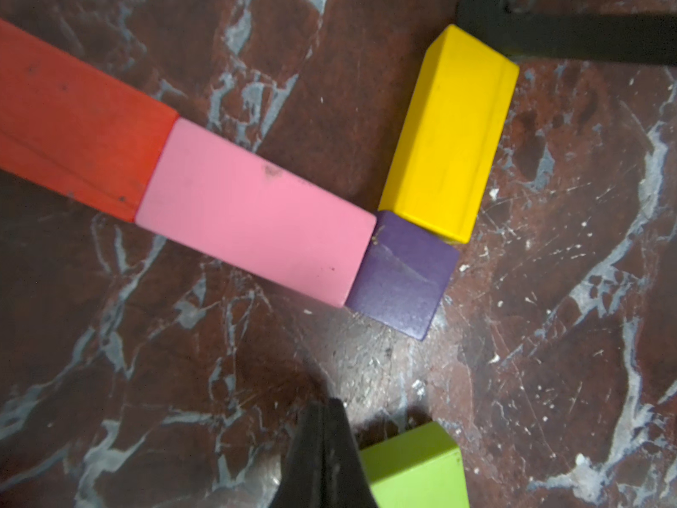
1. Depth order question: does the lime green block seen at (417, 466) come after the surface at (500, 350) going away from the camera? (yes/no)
No.
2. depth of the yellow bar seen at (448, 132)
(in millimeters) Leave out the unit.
93
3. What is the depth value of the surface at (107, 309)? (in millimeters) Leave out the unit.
81
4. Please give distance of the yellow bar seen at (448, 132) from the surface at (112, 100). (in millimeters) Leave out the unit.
94
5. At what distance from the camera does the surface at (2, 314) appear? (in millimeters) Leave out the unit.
74
